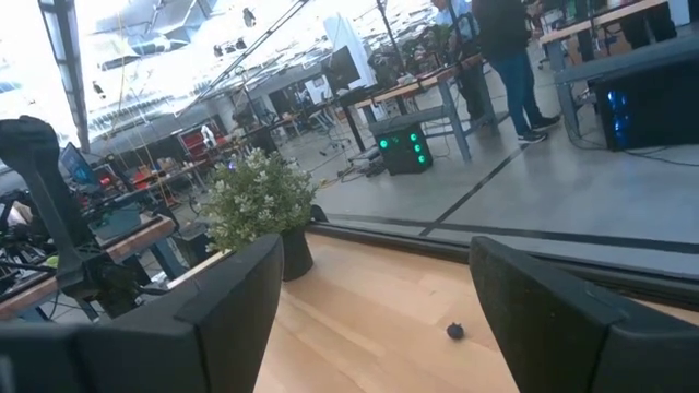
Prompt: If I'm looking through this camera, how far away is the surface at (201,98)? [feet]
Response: 12.9 feet

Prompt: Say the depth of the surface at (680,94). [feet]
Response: 6.5 feet

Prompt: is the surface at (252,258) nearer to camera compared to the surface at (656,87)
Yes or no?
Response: Yes

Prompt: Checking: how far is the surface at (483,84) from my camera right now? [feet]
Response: 11.1 feet

